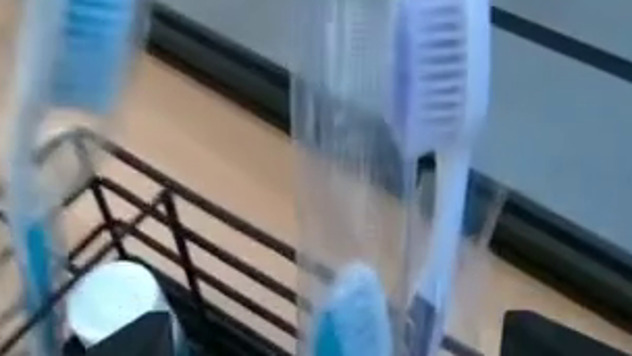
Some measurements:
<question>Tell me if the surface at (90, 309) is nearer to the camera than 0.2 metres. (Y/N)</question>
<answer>Y</answer>
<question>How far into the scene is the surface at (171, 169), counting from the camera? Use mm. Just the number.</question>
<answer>318</answer>
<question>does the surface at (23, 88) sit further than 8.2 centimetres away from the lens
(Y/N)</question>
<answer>Y</answer>
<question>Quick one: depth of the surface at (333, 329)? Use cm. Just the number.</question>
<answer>11.5</answer>
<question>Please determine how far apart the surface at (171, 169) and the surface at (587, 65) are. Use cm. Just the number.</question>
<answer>154.7</answer>
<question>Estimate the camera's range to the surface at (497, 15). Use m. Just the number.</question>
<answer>1.789</answer>
